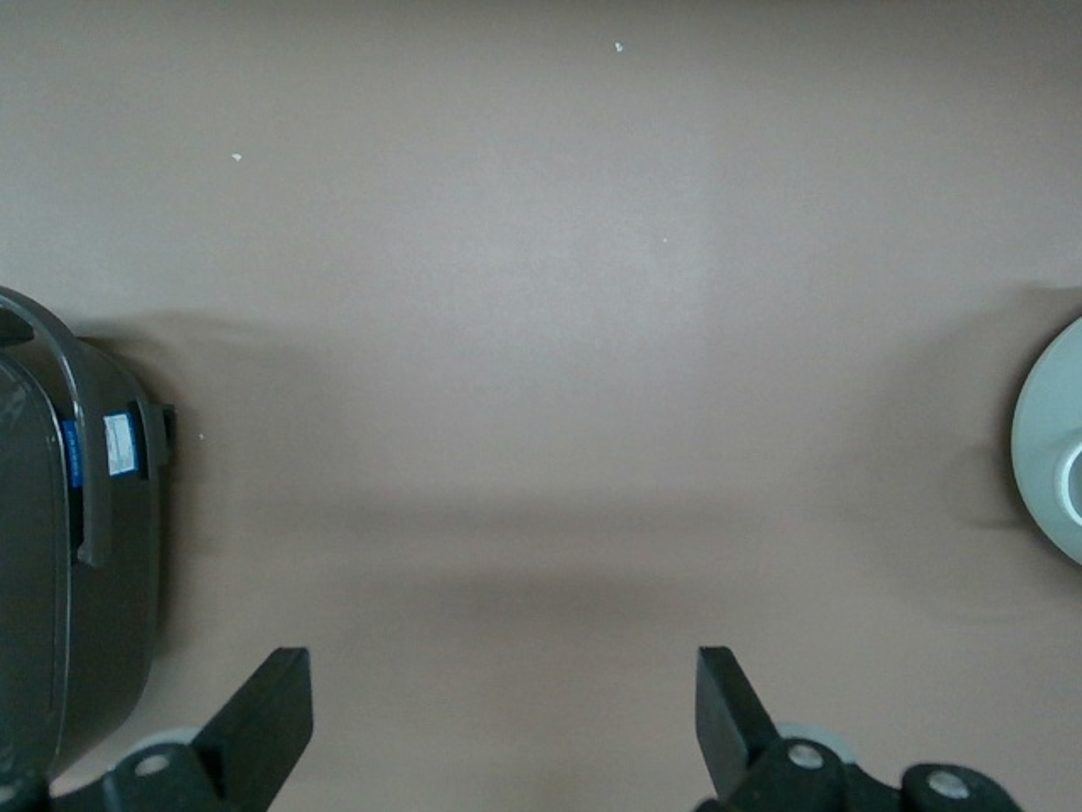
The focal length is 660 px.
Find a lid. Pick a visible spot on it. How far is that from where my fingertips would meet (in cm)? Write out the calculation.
Where the fingertips would meet: at (505, 661), depth ≈ 16.4 cm
Lid: at (36, 540), depth ≈ 42.9 cm
Forward = object depth − fingertip depth = 42.9 − 16.4 = 26.5 cm
Right of the fingertips ≈ -32.6 cm
Down from the fingertips ≈ 2.2 cm
Total distance = √(forward² + right² + down²) = √(26.5² + (-32.6)² + 2.2²) = 42.1 cm
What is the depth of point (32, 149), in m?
0.56
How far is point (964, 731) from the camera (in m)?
0.58
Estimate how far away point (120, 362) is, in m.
0.58
